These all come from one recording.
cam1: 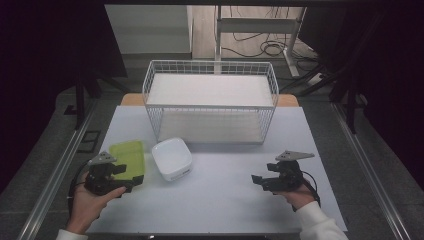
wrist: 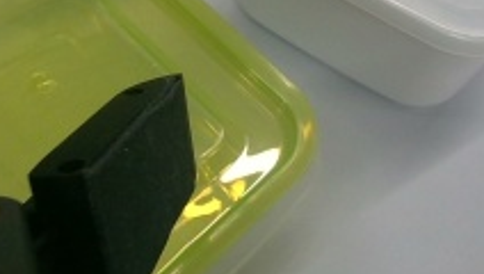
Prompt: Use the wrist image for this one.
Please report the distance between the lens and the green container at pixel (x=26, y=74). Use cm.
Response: 21.4

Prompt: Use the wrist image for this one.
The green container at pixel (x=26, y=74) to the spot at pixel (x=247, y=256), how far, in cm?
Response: 11.4

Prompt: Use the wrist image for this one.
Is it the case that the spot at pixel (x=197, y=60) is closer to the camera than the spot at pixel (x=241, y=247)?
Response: No.

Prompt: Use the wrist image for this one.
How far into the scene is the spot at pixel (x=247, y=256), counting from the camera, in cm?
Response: 18.6

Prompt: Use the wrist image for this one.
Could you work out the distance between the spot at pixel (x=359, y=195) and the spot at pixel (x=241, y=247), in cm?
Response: 5.1

